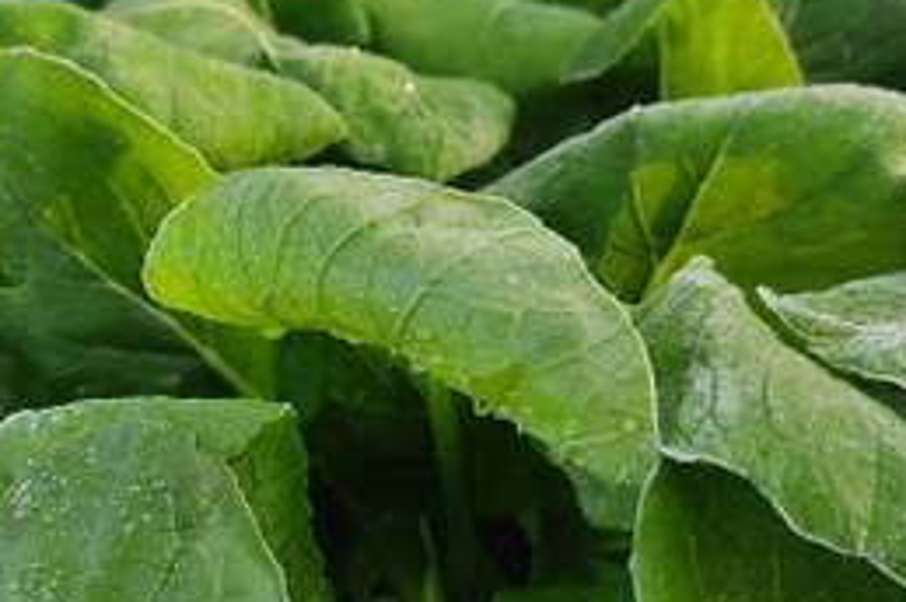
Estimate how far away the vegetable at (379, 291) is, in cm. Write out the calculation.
Edges: (155, 231), (660, 438)
Real span ≈ 18.6 cm
Span in the image = √((660 - 155)² + (438 - 231)²) = 546 px
Focal length ≈ 1260 px
Distance = focal length · real span / span in the image = 1260 · 18.6 / 546 = 42.9 cm
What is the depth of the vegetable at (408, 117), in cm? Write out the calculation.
Edges: (275, 66), (511, 129)
Real span ≈ 11.6 cm
Span in the image = √((511 - 275)² + (129 - 66)²) = 244 px
Distance = focal length · real span / span in the image = 1260 · 11.6 / 244 = 59.9 cm
